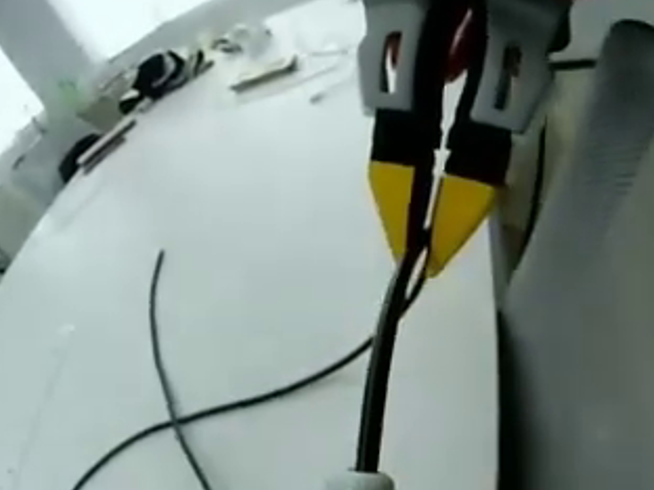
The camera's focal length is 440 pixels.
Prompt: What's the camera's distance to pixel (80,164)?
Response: 50.2 inches

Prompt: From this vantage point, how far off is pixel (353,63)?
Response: 32.7 inches

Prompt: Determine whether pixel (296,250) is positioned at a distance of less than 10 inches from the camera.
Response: nope

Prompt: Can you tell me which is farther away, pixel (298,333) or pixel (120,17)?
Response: pixel (120,17)

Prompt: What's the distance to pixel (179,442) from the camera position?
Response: 13.8 inches

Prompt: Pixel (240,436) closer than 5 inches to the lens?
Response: nope

